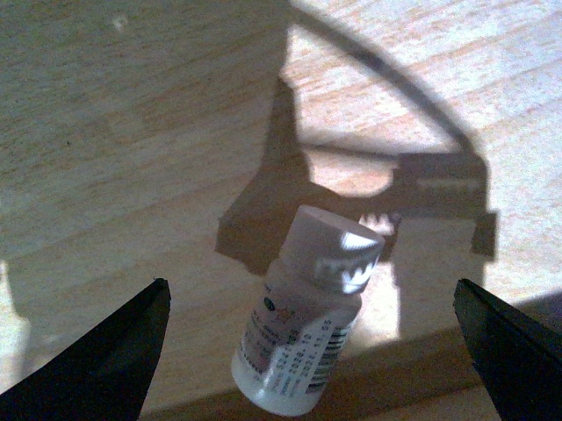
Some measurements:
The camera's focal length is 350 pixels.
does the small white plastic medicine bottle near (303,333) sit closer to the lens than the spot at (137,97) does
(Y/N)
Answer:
Y
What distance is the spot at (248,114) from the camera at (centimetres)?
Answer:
11.5 centimetres
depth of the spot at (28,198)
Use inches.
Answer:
4.8 inches
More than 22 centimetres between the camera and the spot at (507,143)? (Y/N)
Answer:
N
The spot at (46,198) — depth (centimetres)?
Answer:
12.2 centimetres
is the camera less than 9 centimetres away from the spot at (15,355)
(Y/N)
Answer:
N
